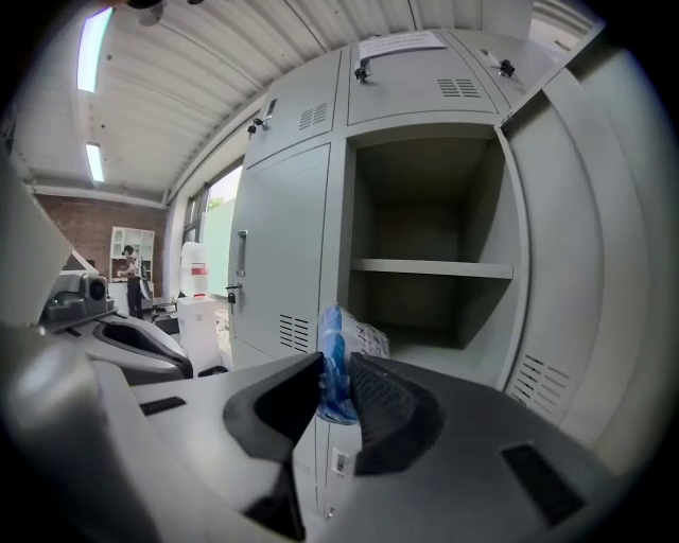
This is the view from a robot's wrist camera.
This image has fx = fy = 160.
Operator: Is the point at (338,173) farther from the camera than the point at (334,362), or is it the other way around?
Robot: The point at (338,173)
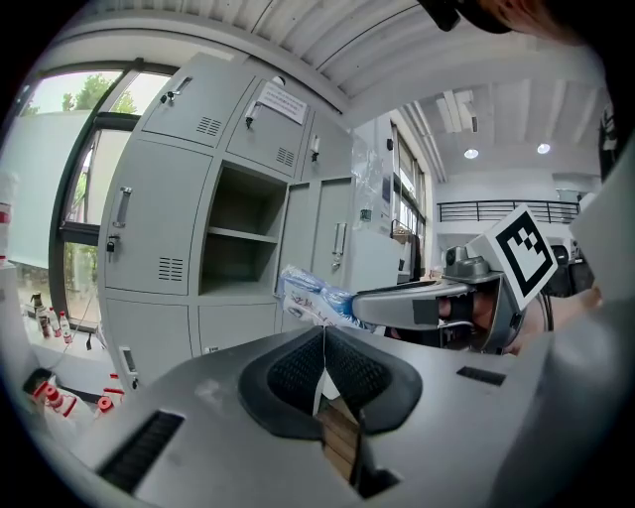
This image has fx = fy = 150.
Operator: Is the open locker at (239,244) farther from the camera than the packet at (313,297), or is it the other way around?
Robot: The open locker
